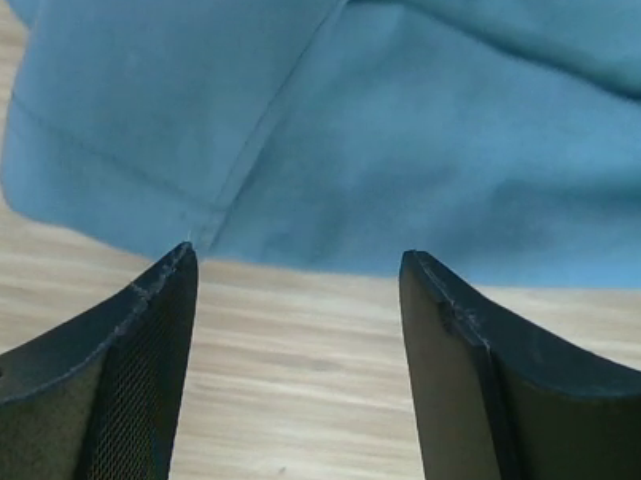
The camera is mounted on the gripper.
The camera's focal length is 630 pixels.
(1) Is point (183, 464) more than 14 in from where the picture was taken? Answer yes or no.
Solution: no
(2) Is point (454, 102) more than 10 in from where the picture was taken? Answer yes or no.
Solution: no
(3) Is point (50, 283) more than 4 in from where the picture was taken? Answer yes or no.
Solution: yes
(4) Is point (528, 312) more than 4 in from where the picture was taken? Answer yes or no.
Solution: yes
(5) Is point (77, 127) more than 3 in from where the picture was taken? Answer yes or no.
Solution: yes
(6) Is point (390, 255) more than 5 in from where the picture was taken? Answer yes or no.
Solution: yes
